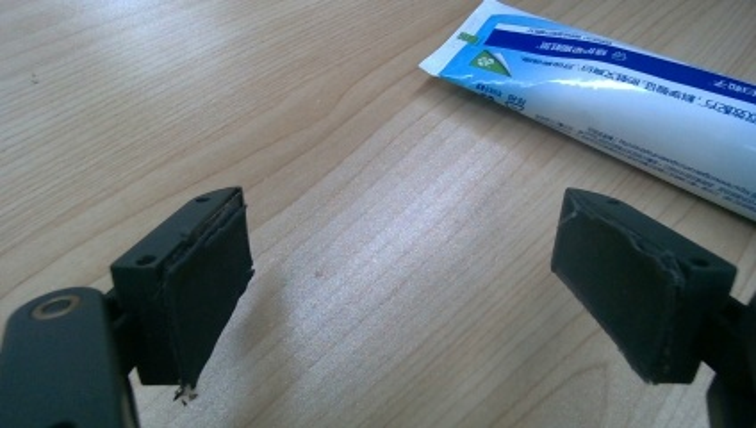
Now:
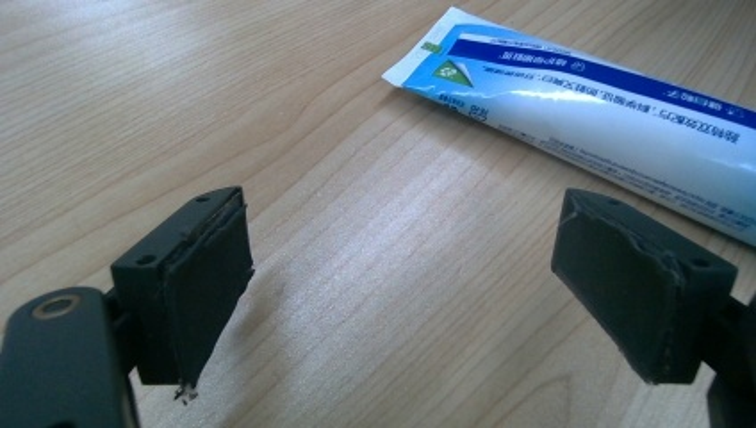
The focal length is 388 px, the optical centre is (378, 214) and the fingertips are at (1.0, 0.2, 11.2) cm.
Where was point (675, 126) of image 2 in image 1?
[721, 116]
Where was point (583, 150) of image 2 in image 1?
[623, 141]
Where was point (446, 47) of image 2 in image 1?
[482, 37]
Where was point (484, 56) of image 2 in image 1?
[521, 46]
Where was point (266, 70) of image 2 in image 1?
[303, 59]
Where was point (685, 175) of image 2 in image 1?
[730, 167]
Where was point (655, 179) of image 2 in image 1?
[697, 170]
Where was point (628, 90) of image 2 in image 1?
[671, 79]
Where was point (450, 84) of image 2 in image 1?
[487, 74]
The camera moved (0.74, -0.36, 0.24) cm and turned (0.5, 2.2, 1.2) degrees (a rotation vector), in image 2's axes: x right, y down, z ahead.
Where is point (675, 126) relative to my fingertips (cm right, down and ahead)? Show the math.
In image 1: (721, 116)
Lens distortion: small
Without the rotation = (721, 116) rotated by (-0.5, -2.2, -1.2) degrees = (693, 116)
Parallax in x = 693 - 675 = 18 px
Pixels from centre = 693 - 378 = 315 px
Depth = (focal length * move right - pixels from centre * move ahead) / parallax = (388 * 0.74 - 315 * 0.24) / 18 = (287.12 - 75.6) / 18 = 211.52 / 18 = 11.8 cm
Right of the camera ~ 9.2 cm
Down from the camera ~ -2.7 cm
From the fingertips = (right, down, depth) - fingertips = (9.2, -2.7, 11.8) - (1.0, 0.2, 11.2) = (8.2, -2.9, 0.6) cm
Would closing now pinch that exact spot? no
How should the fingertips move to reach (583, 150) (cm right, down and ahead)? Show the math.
In image 1: (623, 141)
Lens distortion: small
Without the rotation = (623, 141) rotated by (-0.5, -2.2, -1.2) degrees = (601, 141)
Parallax in x = 601 - 583 = 18 px
Pixels from centre = 601 - 378 = 223 px
Depth = (focal length * move right - pixels from centre * move ahead) / parallax = (388 * 0.74 - 223 * 0.24) / 18 = (287.12 - 53.52) / 18 = 233.6 / 18 = 13.0 cm
Right of the camera = (x - centre x) * depth / focal length = (583 - 378) * 13.0 / 388 = 6.9 cm
Down from the camera = (y - centre y) * depth / focal length = (150 - 214) * 13.0 / 388 = -2.1 cm
From the fingertips = (right, down, depth) - fingertips = (6.9, -2.1, 13.0) - (1.0, 0.2, 11.2) = (5.9, -2.3, 1.8) cm
Would closing now pinch that exact spot? no
